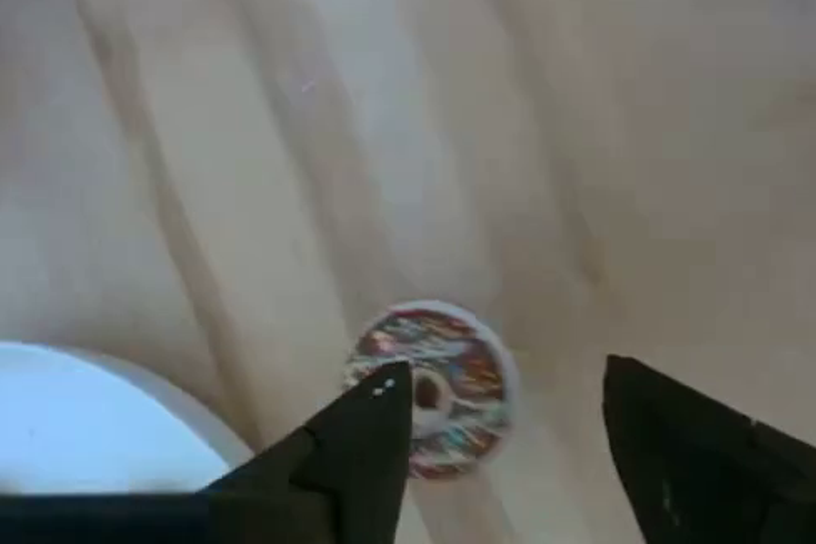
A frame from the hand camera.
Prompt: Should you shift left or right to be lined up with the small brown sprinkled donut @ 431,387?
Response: left

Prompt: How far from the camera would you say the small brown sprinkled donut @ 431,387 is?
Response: 14.4 centimeters

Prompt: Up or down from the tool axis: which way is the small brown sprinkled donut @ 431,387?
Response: down

